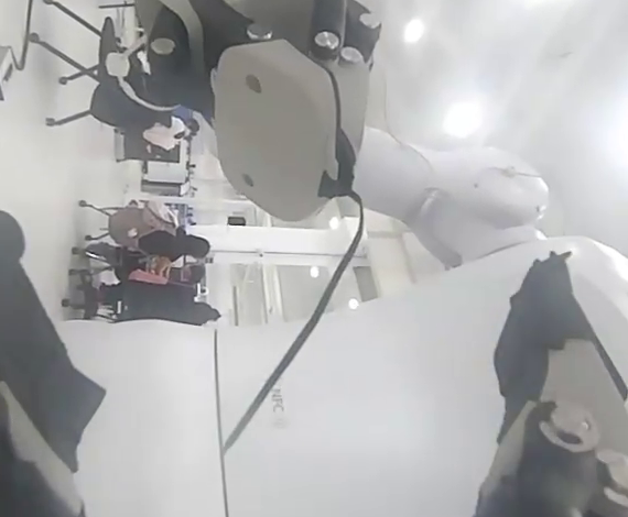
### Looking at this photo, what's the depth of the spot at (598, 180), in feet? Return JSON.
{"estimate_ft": 13.8}

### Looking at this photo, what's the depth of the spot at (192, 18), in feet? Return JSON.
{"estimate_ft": 0.5}

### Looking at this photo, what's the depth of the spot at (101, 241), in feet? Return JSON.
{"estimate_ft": 12.8}

